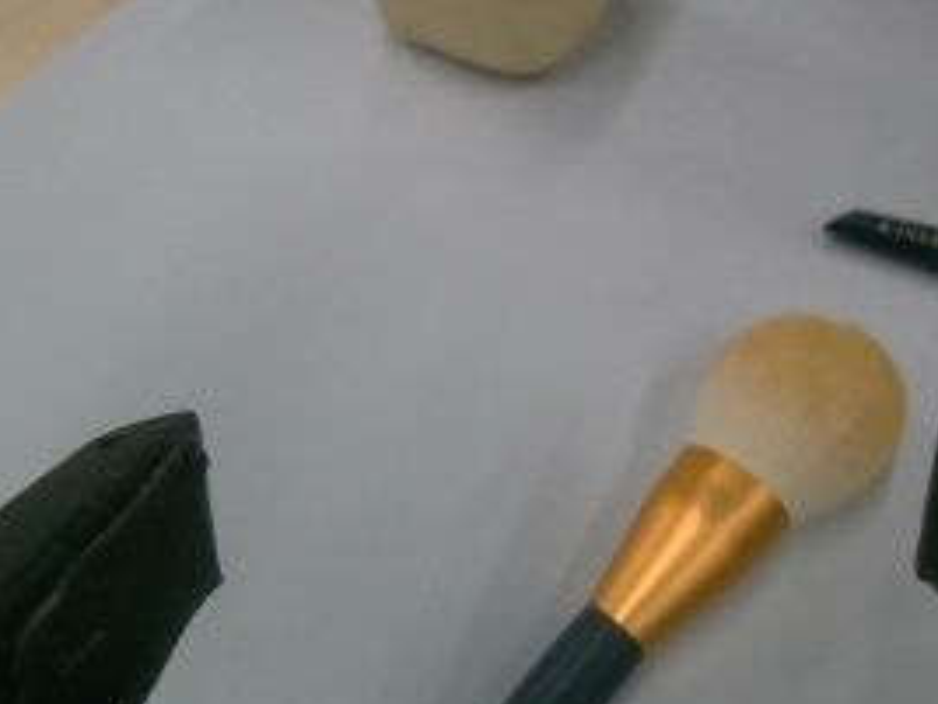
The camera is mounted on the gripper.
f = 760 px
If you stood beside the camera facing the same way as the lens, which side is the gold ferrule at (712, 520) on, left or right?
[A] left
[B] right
B

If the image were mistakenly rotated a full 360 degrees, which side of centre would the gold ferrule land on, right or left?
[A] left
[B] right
B

